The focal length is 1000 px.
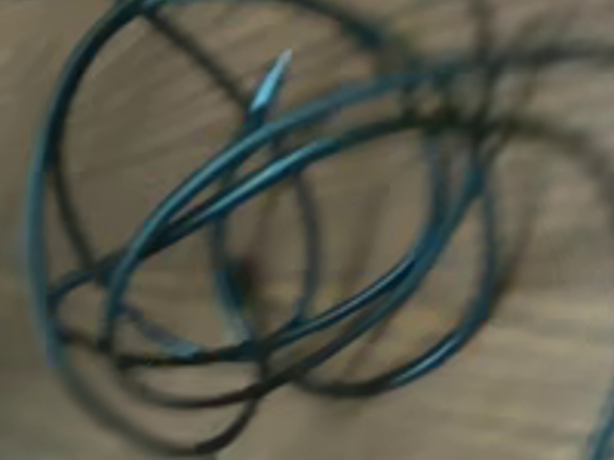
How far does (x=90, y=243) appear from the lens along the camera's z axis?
44.3cm

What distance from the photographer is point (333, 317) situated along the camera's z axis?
0.340m

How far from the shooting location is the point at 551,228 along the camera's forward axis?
11.72 inches

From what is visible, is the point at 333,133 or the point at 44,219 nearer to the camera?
the point at 333,133

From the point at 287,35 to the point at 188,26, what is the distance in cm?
6.1

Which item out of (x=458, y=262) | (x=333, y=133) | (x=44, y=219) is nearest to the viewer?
(x=458, y=262)

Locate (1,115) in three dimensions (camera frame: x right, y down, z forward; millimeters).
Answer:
(-161, -60, 523)

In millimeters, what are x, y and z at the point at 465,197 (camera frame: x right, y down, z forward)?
(49, -9, 319)

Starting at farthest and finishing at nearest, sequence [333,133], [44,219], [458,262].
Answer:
[44,219] → [333,133] → [458,262]

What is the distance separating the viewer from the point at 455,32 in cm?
33.9

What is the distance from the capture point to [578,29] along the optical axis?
0.309 meters

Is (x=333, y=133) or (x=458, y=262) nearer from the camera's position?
(x=458, y=262)

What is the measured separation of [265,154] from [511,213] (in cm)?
11.0

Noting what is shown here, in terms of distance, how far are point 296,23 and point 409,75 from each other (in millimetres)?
64

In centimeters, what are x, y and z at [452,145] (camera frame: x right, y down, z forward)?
(4.6, -2.6, 32.7)

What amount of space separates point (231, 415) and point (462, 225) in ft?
0.364

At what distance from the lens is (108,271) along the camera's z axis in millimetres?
429

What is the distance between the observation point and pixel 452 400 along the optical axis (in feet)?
0.994

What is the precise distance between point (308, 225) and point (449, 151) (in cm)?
6.0

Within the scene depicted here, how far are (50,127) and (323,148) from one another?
16.8 cm

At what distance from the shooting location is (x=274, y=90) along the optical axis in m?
0.388

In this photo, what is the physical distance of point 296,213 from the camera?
1.197 ft
